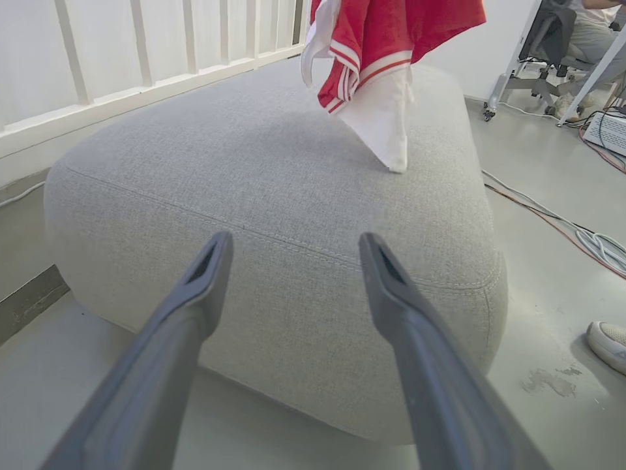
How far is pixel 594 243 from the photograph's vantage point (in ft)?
3.459

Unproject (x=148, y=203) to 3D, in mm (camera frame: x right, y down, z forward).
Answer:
(-167, -32, 308)

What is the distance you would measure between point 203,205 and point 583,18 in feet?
9.557

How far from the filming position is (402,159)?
0.349 meters

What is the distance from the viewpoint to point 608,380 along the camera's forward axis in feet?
2.085

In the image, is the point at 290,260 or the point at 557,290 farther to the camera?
the point at 557,290

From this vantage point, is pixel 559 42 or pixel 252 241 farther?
pixel 559 42

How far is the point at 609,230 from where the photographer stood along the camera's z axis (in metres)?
1.149

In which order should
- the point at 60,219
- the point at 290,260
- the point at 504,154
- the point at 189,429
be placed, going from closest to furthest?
the point at 290,260 < the point at 60,219 < the point at 189,429 < the point at 504,154

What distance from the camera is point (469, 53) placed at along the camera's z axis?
2272 mm

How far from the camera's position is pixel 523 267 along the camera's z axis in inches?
35.03

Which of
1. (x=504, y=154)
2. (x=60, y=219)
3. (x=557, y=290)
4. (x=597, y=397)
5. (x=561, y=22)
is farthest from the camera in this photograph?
(x=561, y=22)

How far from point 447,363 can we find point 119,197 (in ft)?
1.123

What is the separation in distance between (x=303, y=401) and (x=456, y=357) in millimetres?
335

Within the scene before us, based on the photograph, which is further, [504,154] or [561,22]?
[561,22]

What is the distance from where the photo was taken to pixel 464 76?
2338mm

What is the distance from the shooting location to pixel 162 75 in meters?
0.946

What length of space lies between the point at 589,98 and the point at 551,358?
2523 mm

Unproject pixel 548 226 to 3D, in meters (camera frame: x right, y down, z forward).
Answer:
(0.774, -0.028, 1.099)

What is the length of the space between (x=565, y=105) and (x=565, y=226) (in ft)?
6.337

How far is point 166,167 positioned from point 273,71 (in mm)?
364

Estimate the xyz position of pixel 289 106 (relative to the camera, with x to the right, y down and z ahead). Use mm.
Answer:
(-34, -187, 452)

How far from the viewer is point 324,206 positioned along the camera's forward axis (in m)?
0.306
